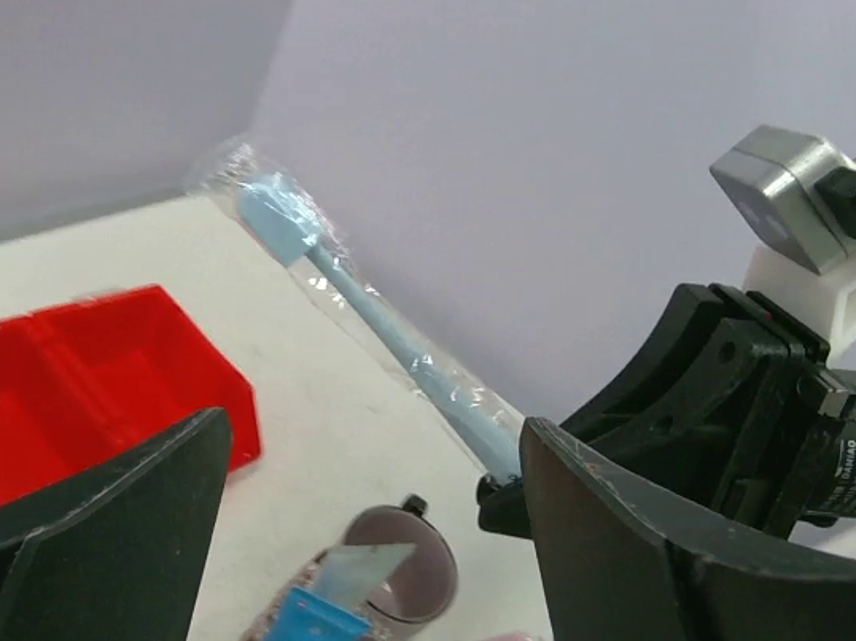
Lining my fingers up with the blue toothpaste tube @ [312, 630] takes a sideways move of 1.5 inches left.
Moving straight along its axis, the tool tip reaches the level of the blue toothpaste tube @ [312, 630] after 0.5 inches.
